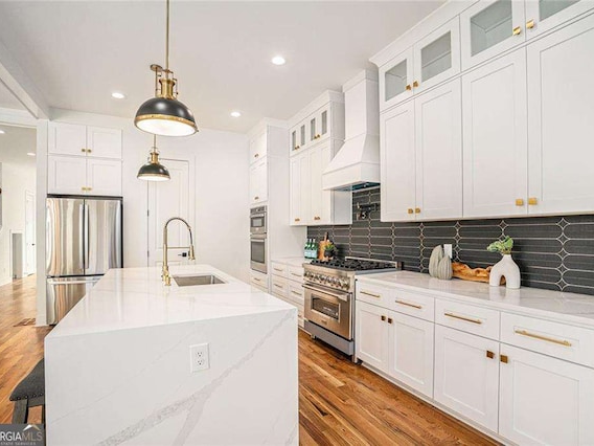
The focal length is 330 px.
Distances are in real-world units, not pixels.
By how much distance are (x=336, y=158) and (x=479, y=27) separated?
1722 mm

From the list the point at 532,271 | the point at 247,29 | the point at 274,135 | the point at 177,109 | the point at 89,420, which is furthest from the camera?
the point at 274,135

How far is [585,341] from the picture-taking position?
145 cm

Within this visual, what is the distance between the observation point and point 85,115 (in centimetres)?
477

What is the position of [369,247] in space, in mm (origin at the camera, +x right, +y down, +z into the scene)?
(856, 287, 3808)

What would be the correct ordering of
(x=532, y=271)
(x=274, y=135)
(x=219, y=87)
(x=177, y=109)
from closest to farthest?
(x=177, y=109) < (x=532, y=271) < (x=219, y=87) < (x=274, y=135)

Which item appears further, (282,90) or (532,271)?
(282,90)

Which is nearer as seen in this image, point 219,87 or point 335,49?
point 335,49

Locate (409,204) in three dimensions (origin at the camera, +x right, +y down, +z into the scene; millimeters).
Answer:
(966, -156, 2774)

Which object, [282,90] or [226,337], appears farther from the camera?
[282,90]

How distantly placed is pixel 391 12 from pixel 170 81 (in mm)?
1727

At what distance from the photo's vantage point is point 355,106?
11.5ft

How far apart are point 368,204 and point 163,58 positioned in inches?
99.9

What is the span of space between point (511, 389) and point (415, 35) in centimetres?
262

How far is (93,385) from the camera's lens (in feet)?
4.24

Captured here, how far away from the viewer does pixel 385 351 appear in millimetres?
2655

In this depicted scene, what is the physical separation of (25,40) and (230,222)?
10.9 feet

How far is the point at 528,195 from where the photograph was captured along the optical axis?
6.42 ft

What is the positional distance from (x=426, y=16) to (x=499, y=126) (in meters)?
1.09

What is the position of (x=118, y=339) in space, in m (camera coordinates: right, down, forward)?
(-0.70, 0.46, 1.33)

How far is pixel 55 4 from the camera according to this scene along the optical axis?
2.48m

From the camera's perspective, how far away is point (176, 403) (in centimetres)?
140

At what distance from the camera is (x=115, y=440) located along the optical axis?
51.9 inches
